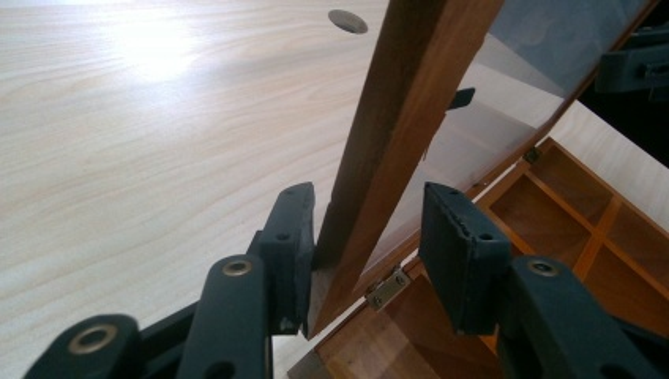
Q: Is point 351,158 or point 213,188 the nearer one?
A: point 351,158
Q: Please compare point 322,114 and the point at 409,103 and say which is nearer to the camera.
A: point at 409,103
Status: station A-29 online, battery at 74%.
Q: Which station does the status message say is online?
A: Station A-29.
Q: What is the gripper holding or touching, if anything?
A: The edge of a wooden lid is between its fingers, possibly touching one.
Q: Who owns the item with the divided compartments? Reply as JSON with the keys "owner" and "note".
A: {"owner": null, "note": "The photo can't show who owns it."}
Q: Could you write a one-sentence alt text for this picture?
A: Two dark gripper fingers on either side of the edge of an open wooden box's lid, above a pale wood-grain surface.
